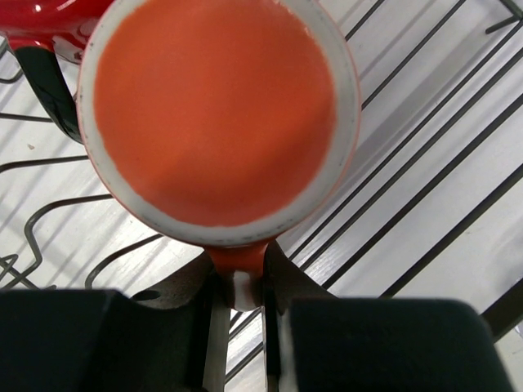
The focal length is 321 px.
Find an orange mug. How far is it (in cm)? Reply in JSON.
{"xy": [215, 110], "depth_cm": 7.1}
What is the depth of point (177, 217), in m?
0.074
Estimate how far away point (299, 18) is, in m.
0.070
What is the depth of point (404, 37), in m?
0.184
